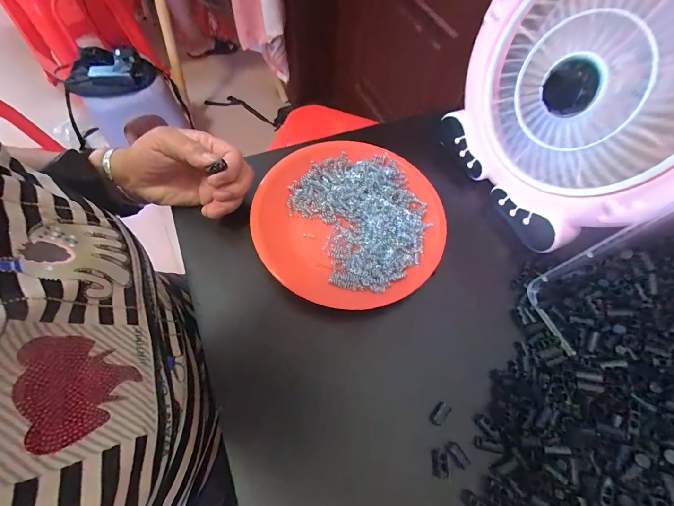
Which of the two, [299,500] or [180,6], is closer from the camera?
[299,500]

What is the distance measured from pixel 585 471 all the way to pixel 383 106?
1.16 m

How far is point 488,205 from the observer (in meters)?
0.37

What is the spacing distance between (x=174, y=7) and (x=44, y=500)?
1.83 metres

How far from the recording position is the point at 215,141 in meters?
0.30

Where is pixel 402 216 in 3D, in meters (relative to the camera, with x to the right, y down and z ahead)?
(0.071, -0.039, 0.333)

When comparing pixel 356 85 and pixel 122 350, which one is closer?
pixel 122 350

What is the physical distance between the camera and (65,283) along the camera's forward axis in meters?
0.19

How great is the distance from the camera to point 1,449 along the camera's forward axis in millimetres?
143

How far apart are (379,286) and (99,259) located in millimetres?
222

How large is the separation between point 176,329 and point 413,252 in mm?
239

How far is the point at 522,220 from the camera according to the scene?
331 mm

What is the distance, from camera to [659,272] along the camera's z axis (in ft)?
0.86

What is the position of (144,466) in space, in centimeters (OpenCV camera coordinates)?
(-11.8, 13.1, 19.0)

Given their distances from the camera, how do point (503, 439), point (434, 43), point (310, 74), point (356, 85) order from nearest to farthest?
point (503, 439), point (434, 43), point (356, 85), point (310, 74)

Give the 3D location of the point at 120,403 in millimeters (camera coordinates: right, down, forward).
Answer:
(-134, 93, 191)

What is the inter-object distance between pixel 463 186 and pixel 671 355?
248mm

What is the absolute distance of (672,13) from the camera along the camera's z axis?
19.3 centimetres

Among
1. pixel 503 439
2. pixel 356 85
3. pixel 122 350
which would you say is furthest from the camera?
pixel 356 85

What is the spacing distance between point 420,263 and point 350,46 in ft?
3.24

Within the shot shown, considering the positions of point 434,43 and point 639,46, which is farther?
point 434,43

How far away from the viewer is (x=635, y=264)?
0.891 ft

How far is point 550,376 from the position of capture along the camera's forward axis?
269 millimetres
